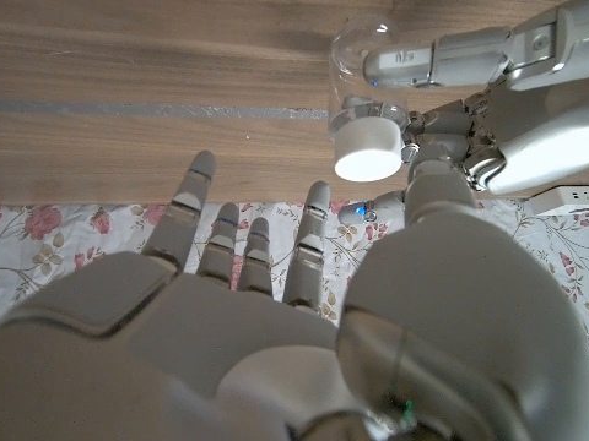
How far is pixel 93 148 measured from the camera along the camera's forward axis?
0.359 m

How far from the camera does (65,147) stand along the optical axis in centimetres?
35.0

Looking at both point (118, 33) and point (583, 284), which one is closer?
point (118, 33)

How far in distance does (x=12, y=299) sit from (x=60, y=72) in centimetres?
40.1

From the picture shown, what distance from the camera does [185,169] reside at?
427mm

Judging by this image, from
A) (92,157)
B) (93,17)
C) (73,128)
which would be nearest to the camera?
(93,17)

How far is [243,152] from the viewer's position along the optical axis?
0.405 metres

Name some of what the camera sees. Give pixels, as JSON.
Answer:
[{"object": "clear bottle", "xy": [360, 55]}]

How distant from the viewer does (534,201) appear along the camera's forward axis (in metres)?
0.717

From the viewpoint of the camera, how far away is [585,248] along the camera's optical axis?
2.397 feet

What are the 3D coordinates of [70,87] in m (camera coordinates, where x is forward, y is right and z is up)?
(0.270, -0.226, 0.123)

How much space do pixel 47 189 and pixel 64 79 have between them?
26.7 cm

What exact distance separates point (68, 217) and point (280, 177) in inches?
15.95

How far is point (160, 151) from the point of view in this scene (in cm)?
38.0

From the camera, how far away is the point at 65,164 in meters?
0.381

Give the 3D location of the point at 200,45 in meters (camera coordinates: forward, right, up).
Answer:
(0.249, -0.085, 0.146)

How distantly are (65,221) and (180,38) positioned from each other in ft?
1.445

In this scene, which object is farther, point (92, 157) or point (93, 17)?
point (92, 157)
